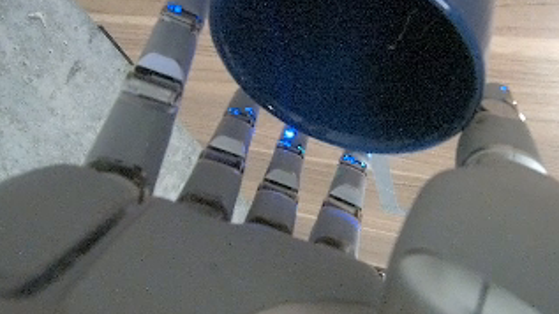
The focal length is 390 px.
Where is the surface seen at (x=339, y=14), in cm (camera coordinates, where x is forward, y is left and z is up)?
(14.8, -2.4, 5.2)

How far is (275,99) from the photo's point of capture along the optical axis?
12.8 centimetres

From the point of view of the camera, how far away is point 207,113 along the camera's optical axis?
42.0 cm

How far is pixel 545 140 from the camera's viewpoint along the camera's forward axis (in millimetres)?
253

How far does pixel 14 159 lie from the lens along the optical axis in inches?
12.53

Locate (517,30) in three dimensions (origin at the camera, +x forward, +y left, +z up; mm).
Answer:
(191, -131, 64)

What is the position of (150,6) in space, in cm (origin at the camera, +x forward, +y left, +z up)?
(30.0, 9.2, 10.4)

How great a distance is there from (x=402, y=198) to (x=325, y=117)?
313 mm

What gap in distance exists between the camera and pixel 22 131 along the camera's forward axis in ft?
1.046

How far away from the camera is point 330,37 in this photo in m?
0.148

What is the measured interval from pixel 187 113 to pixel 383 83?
0.328m

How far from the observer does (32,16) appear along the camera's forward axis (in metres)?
0.311

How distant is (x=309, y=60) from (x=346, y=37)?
0.018m

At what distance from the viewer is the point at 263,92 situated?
12.3 centimetres

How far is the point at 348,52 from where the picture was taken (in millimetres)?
147
